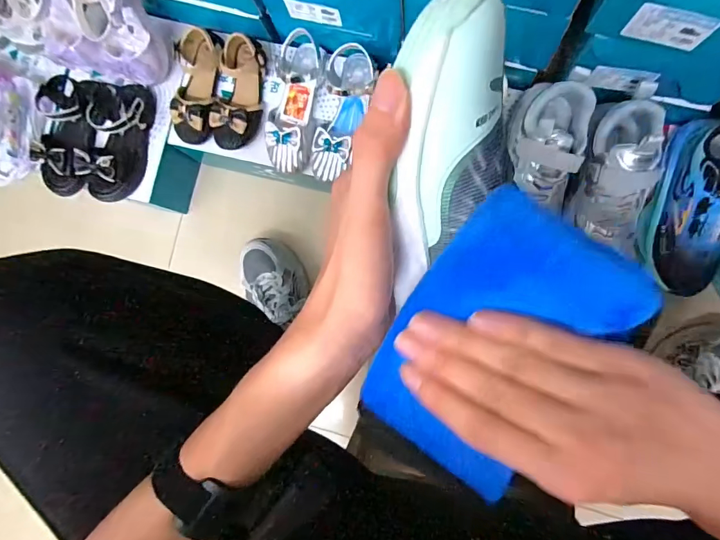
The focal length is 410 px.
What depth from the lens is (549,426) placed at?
0.182 m

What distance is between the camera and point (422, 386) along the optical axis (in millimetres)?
210

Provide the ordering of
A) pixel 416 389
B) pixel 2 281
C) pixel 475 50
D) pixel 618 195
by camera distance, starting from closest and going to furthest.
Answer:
pixel 475 50 → pixel 416 389 → pixel 2 281 → pixel 618 195

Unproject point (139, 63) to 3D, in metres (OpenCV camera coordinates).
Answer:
(-0.350, -0.327, 0.678)

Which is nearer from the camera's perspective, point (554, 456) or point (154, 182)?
point (554, 456)

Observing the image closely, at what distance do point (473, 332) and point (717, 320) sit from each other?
0.790 metres

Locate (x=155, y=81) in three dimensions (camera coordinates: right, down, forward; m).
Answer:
(-0.340, -0.315, 0.710)

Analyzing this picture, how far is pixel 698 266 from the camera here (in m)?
0.525

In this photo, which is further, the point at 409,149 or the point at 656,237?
the point at 656,237

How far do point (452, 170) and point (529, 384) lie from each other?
10.9cm

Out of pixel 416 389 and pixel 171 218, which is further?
pixel 171 218

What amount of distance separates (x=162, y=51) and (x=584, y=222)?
0.712 metres

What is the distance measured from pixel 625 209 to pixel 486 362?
457mm

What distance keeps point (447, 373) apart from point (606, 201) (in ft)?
1.479

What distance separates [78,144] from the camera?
0.760 m

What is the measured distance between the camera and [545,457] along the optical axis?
0.185 m

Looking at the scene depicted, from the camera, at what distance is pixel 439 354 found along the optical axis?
0.202m

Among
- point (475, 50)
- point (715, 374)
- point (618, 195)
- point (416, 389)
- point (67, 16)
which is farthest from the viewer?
point (67, 16)

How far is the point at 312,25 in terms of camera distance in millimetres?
635

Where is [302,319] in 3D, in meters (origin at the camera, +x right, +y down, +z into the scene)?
(-0.031, 0.028, 0.227)

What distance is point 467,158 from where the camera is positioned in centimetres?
19.5

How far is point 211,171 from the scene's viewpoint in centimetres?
79.1

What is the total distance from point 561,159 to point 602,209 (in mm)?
88
